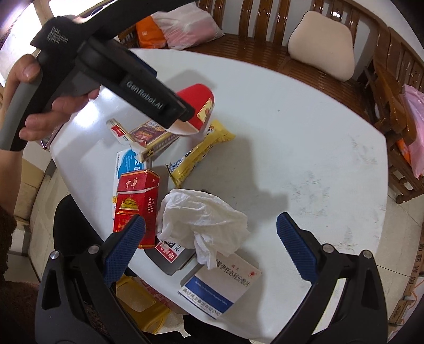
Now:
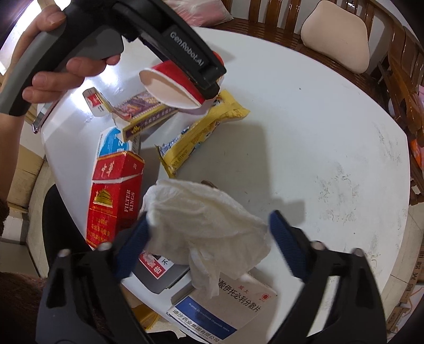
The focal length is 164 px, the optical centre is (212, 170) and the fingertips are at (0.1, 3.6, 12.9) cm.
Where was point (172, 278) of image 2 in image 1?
[182, 260]
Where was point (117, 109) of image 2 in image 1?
[133, 136]
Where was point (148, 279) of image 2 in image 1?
[163, 264]
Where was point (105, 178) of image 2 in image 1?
[130, 190]
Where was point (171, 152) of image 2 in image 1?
[178, 169]
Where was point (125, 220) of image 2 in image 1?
[149, 218]
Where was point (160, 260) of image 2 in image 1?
[174, 247]
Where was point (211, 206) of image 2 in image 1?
[208, 205]
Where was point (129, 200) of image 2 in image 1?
[151, 205]
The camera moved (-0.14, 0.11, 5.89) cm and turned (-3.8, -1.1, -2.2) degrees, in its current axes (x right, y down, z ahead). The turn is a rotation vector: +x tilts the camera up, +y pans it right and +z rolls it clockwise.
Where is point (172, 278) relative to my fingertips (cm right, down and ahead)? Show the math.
Match in image 1: (182, 260)
Lens distortion: too large to triangulate
Depth ~ 11.2 cm
Right of the camera ~ -3.4 cm
Down from the camera ~ 9.1 cm
From the fingertips = (right, down, depth) - fingertips = (-3.4, 9.1, 11.2) - (0.1, 3.6, 12.9) = (-3.5, 5.5, -1.7) cm
If I closed now, would that point be between the fingertips? no
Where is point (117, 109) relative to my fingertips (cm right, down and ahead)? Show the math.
Match in image 1: (133, 136)
Lens distortion: too large to triangulate
Depth ~ 15.3 cm
Right of the camera ~ -10.8 cm
Down from the camera ~ -6.9 cm
From the fingertips = (right, down, depth) - fingertips = (-10.8, -6.9, 15.3) - (0.1, 3.6, 12.9) = (-10.9, -10.5, 2.4) cm
If I closed now, would that point be between the fingertips? no
